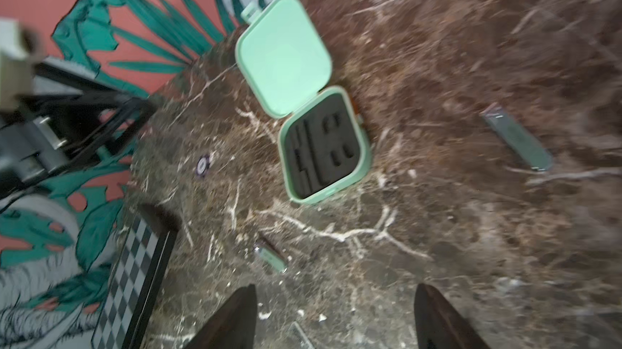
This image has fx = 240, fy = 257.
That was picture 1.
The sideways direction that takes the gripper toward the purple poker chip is left.
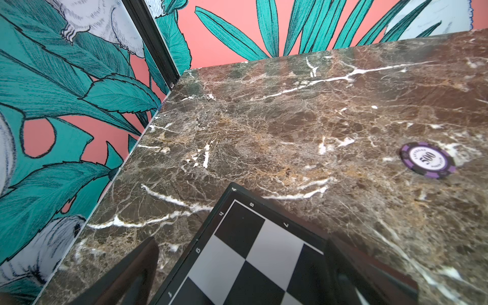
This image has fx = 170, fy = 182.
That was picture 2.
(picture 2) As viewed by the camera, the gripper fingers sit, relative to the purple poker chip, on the left.
